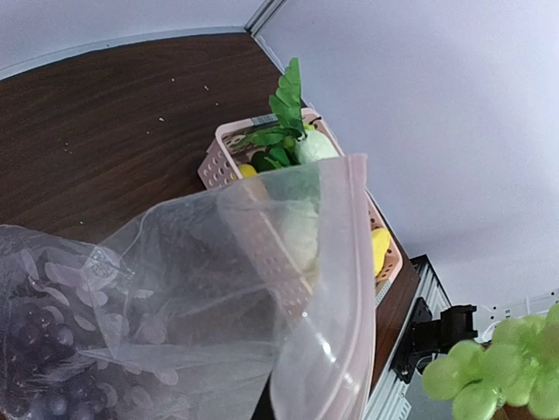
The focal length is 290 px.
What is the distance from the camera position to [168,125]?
1.214 feet

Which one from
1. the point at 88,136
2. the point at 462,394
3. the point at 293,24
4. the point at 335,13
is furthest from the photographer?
the point at 293,24

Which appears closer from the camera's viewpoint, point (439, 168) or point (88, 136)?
point (88, 136)

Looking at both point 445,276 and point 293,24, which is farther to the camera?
point 445,276

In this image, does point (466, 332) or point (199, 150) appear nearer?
point (199, 150)

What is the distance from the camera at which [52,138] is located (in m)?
0.261

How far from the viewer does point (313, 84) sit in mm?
622

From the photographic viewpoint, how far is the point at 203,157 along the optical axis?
38.9 centimetres

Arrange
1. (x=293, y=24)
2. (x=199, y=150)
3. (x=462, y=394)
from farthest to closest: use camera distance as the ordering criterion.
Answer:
(x=293, y=24) > (x=199, y=150) > (x=462, y=394)

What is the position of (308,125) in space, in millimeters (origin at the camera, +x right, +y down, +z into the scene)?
(31, -133, 406)

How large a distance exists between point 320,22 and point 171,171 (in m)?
0.461

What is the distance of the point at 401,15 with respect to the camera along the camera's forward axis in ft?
1.474

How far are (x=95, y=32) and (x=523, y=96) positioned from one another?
2.463 feet

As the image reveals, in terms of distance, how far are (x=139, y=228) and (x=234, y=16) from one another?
0.519 meters

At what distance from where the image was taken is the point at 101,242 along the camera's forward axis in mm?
269

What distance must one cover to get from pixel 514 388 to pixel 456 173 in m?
0.582

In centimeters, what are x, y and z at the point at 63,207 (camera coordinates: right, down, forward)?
(-23.9, -1.2, 25.2)

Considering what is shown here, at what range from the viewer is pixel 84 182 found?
0.903 ft

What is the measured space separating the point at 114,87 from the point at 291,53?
1.376ft

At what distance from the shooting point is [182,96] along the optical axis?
401 mm

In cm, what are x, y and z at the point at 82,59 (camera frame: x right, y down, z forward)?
(-29.5, -23.0, 31.0)

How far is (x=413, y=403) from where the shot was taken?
1.573 feet

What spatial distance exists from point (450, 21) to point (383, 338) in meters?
0.608
